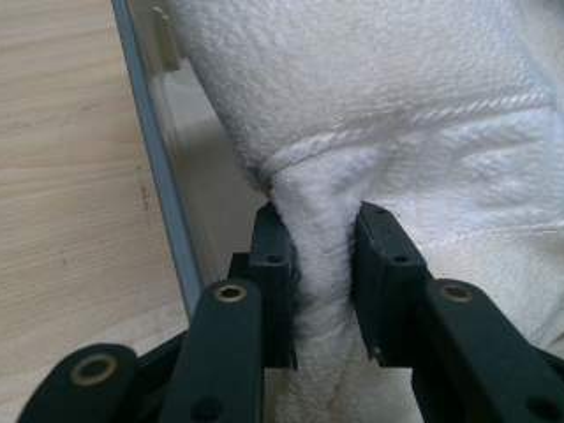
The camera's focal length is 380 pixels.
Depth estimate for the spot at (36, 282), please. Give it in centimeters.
17.6
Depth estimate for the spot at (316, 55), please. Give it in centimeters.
9.1
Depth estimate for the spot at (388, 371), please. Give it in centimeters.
9.2
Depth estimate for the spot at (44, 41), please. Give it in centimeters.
25.7
